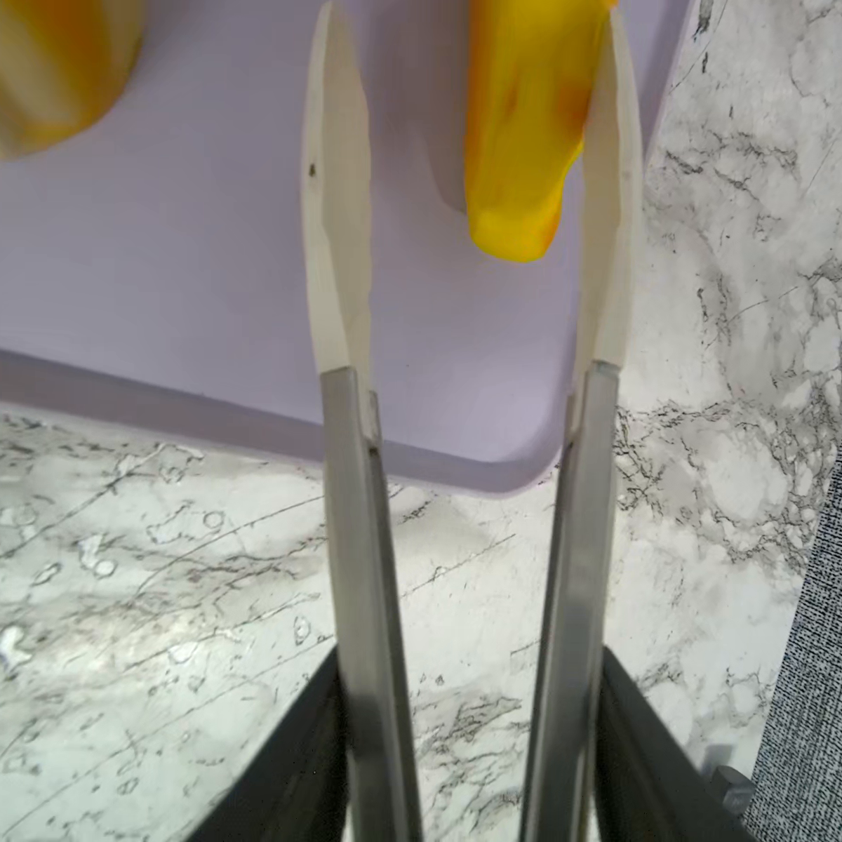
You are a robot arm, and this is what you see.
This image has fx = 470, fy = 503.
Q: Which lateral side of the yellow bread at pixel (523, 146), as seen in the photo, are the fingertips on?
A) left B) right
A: A)
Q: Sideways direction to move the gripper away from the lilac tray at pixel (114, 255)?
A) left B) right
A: B)
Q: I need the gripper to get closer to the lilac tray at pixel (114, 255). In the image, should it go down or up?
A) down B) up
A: B)
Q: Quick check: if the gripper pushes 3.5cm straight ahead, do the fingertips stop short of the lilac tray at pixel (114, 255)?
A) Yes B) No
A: A)
